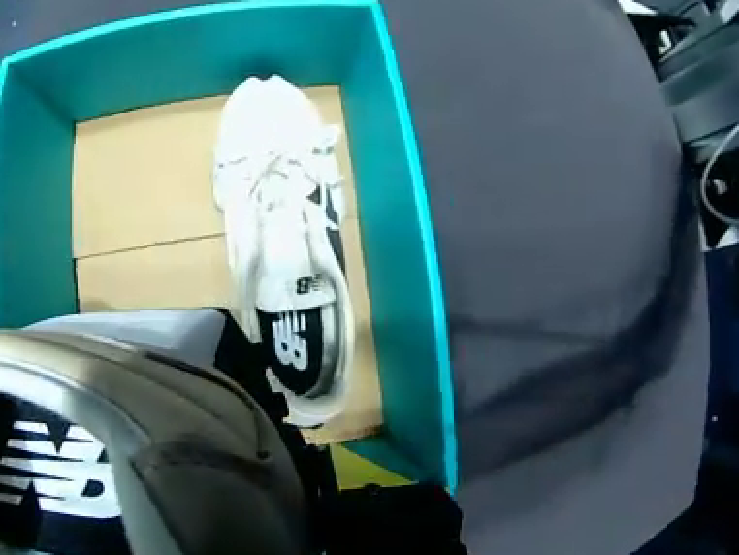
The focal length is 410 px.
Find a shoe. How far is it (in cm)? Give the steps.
Pixel: (276, 167)
Opposite edges: (228, 257), (340, 246)
Size in pixels = sqrt((340 - 228)**2 + (257 - 246)**2) = 113 px
True size ~ 8.1 cm
Distance = focal length * true size / size in pixels = 410 * 8.1 / 113 = 29.4 cm
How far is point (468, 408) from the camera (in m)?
0.399
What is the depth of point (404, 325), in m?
0.301
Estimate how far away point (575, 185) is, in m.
0.424
